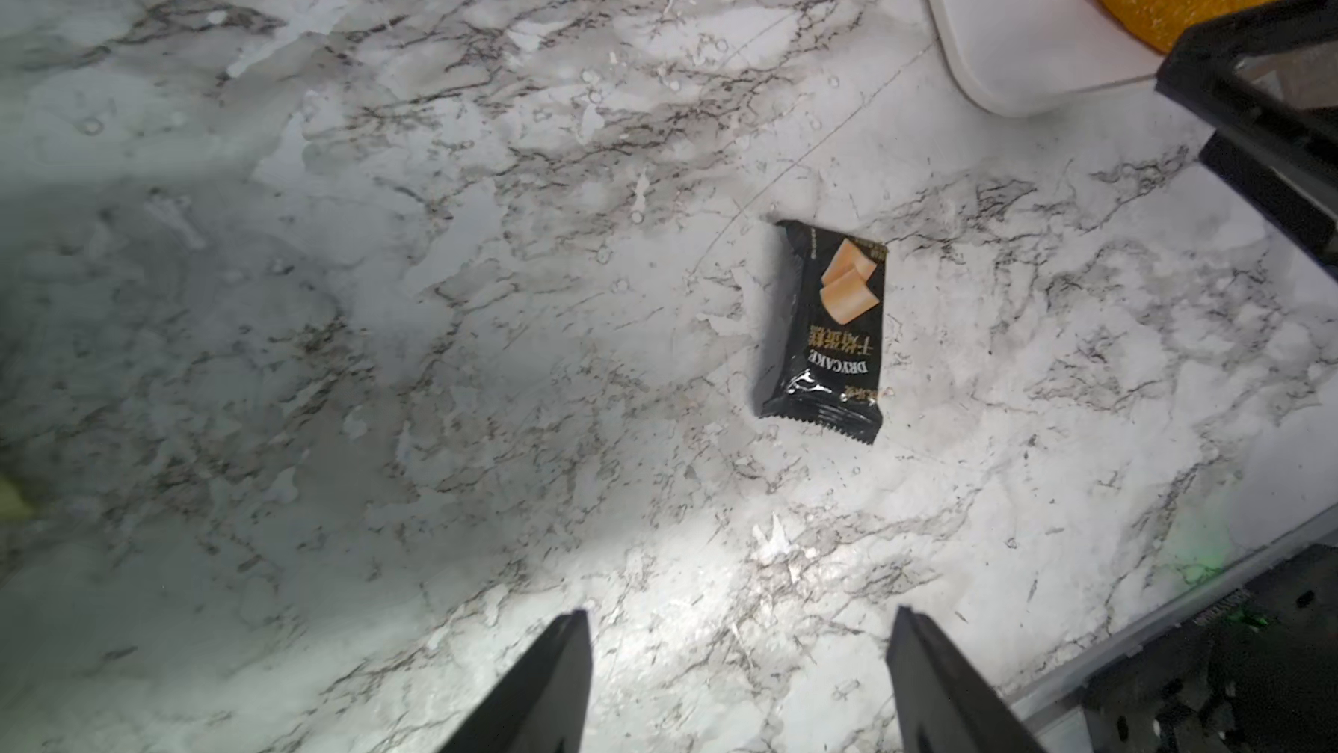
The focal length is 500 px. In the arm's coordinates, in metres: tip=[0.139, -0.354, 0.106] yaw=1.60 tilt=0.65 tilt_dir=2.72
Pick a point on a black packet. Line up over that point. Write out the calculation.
Black packet: pixel (824, 390)
Spot straight below the gripper: (651, 527)
Offset right in the picture ≈ 0.063 m
Offset up in the picture ≈ 0.047 m
Picture right, in the arm's axes = (cos(yaw), sin(yaw)) = (cos(1.60), sin(1.60)) = (-0.029, 1.000)
Picture up, in the arm's axes = (-sin(yaw), cos(yaw)) = (-1.000, -0.029)
Move = offset right × picture right + offset up × picture up = 0.063 × (-0.029, 1.000) + 0.047 × (-1.000, -0.029) = (-0.049, 0.062) m
Target = tip + move = (0.139, -0.354) + (-0.049, 0.062) = (0.090, -0.292) m
Distance to move = √((-0.049)² + 0.062²) = 0.079 m
Lined up before moving (within 0.02 m)? 0.079 ≥ 0.02, so no
